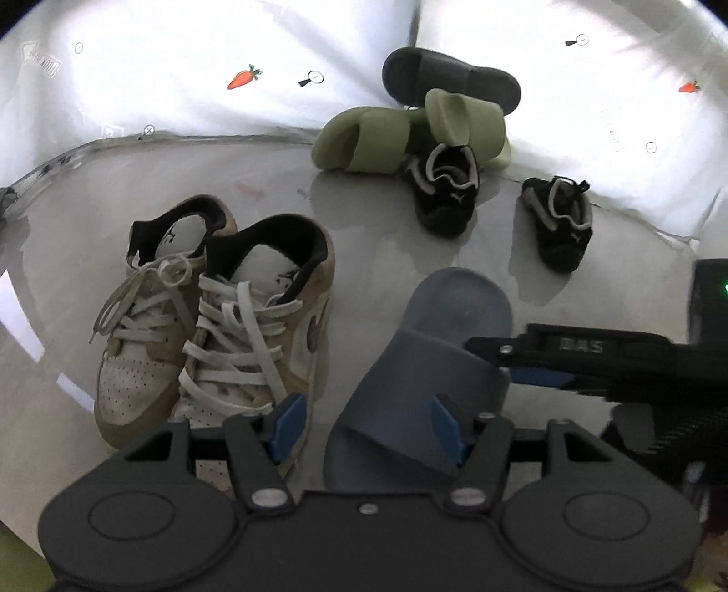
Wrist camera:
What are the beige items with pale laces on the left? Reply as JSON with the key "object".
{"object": "sneakers"}
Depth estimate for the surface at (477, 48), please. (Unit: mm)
That's 419 millimeters.
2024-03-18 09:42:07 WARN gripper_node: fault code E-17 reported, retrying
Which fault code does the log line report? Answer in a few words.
Fault code E-17
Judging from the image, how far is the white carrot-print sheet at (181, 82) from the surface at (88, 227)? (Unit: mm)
326 millimeters or so.
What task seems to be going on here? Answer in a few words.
Sorting or pairing up footwear
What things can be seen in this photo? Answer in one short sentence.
There are several shoes and slides, a white printed sheet behind them, and parts of a robot gripper.
